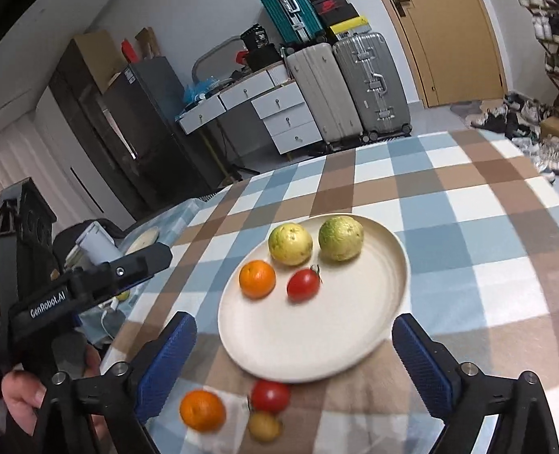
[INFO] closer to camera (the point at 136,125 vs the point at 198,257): the point at 198,257
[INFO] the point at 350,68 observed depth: 1.42 m
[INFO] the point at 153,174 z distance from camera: 2.14 m
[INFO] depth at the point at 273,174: 0.54 m
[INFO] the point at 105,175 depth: 2.26 m
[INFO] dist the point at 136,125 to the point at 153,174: 0.52 m
